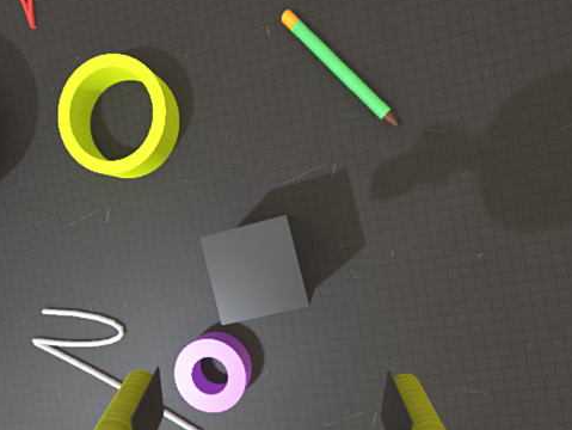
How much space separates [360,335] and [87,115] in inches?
11.97

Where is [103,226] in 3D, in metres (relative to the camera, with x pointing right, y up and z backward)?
(-0.166, -0.011, -0.301)

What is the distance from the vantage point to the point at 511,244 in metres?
0.251

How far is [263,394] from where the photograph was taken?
0.898ft

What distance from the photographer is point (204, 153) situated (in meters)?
0.289

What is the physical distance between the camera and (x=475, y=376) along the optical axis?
25.0cm

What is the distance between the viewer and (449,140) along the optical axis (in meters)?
0.260

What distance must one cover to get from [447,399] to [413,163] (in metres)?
0.188

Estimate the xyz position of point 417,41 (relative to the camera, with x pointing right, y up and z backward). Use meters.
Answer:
(0.101, 0.132, -0.267)

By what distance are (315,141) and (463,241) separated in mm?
140

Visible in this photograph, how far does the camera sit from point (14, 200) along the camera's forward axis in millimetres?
316

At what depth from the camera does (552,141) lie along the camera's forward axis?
250mm

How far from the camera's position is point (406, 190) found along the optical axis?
263 millimetres
